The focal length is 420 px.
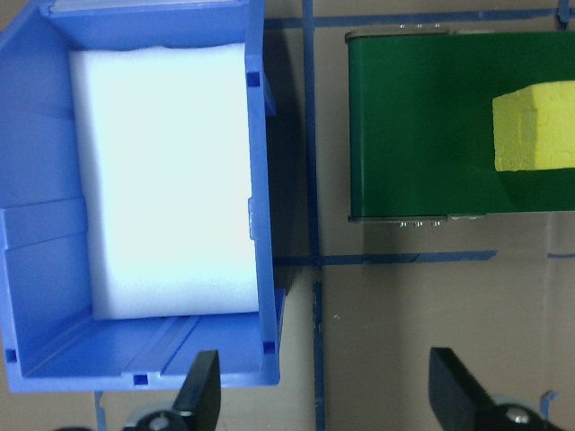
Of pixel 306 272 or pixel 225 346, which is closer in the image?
pixel 225 346

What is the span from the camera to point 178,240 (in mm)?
397

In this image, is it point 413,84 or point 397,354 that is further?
point 397,354

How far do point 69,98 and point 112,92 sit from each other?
39 mm

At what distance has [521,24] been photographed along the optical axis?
395 mm

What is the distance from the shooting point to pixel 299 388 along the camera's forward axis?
446 millimetres

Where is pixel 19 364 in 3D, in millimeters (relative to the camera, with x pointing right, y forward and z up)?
(-200, 304, -109)

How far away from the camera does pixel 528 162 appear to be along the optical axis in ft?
0.999

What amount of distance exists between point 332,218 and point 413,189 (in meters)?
0.099

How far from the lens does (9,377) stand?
11.99 inches

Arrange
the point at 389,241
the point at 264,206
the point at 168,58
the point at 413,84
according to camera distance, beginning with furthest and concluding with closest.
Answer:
the point at 389,241
the point at 168,58
the point at 413,84
the point at 264,206

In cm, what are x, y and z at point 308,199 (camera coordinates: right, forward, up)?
(1.8, 42.1, 1.6)

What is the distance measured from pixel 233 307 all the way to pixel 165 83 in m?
0.219

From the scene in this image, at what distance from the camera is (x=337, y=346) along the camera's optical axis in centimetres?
43.9

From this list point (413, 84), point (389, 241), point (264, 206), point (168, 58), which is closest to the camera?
point (264, 206)

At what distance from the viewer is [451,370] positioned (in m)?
0.127

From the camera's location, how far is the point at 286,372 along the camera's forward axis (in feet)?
1.458

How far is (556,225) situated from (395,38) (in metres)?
0.251

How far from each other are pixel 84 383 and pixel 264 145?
0.717ft

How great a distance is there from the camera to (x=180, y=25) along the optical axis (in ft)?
1.173

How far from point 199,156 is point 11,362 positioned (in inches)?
8.66

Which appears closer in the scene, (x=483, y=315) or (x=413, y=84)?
(x=413, y=84)

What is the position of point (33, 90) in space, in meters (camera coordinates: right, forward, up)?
(-0.208, 0.335, 0.102)
